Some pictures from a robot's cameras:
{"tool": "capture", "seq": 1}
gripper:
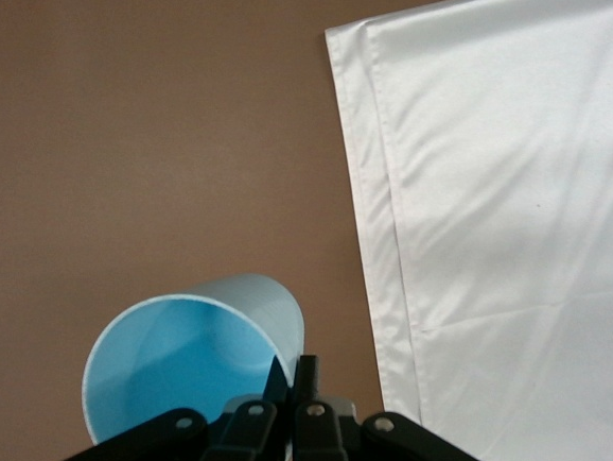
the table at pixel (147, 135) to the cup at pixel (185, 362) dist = 35.3 cm
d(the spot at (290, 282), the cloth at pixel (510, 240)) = 25.6 cm
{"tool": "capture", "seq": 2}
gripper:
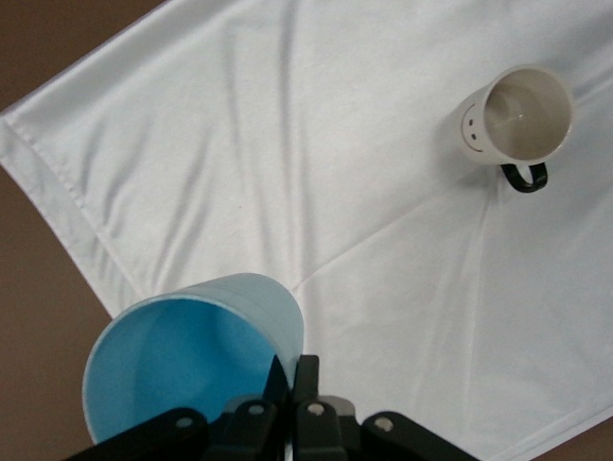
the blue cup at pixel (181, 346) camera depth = 19.8 cm
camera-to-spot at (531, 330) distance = 49.6 cm
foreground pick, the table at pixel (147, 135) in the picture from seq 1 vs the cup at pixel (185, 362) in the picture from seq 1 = the cup
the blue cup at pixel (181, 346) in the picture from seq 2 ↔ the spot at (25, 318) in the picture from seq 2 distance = 41.5 cm
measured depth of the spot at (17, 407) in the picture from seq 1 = 53.8 cm
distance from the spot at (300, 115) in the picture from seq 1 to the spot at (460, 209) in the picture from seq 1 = 20.8 cm
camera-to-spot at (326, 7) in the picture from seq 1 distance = 44.0 cm
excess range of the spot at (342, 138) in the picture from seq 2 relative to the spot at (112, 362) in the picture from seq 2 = 31.4 cm
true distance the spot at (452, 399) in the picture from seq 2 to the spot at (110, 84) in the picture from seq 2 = 55.3 cm
